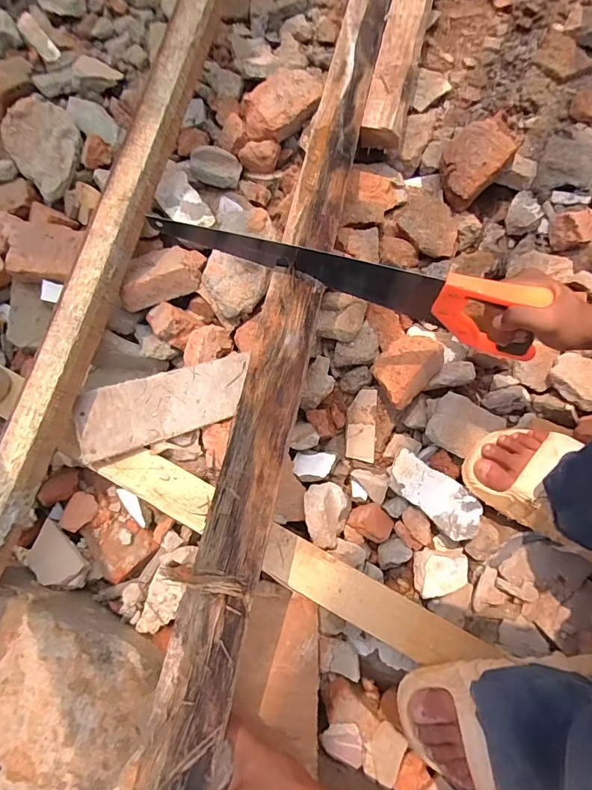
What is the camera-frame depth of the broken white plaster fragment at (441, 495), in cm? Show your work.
Opposite edges: (395, 459), (477, 531)
Real size across the view: about 14.6 cm
Size in pixels = sqrt((477 - 395)^2 + (531 - 459)^2) = 109 px
Focal length: about 420 px
Depth = focal length * real size / size in pixels = 420 * 14.6 / 109 = 56.3 cm
